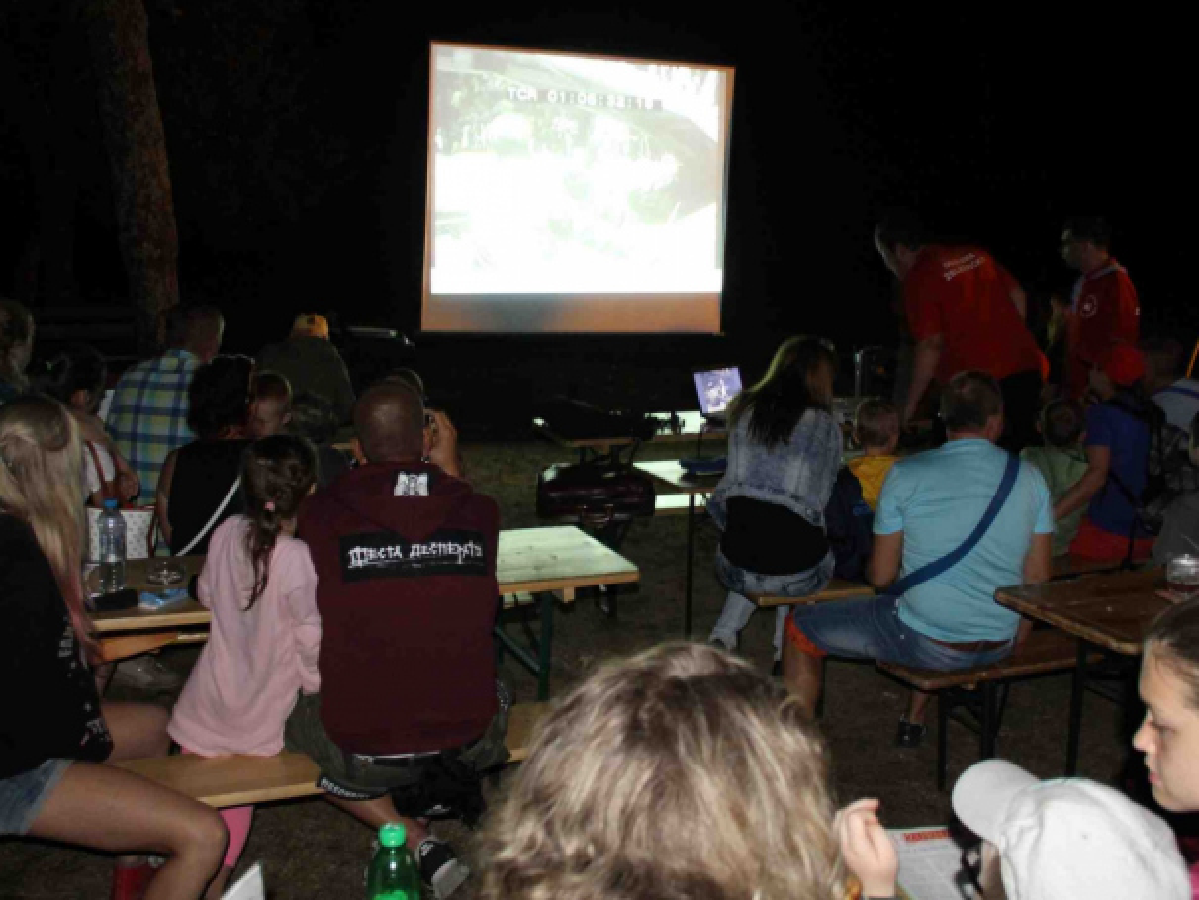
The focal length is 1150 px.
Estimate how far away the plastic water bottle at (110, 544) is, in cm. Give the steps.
Edges: (109, 504), (112, 594)
True size ≈ 27.0 cm
Size in pixels = √((112 − 109)² + (594 − 504)²) = 90 px
Depth = focal length × true size / size in pixels = 1150 × 27.0 / 90 = 345.0 cm
